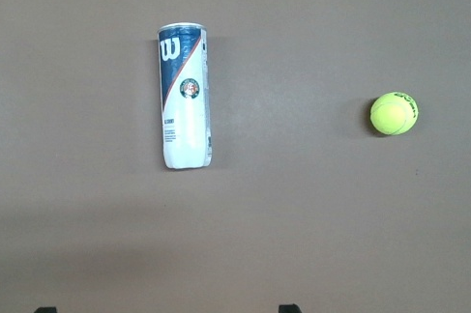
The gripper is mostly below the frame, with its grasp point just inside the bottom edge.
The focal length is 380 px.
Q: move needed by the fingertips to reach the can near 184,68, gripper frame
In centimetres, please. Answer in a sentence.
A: 0.1 centimeters to the right, 17.0 centimeters up and 40.1 centimeters forward to get there.
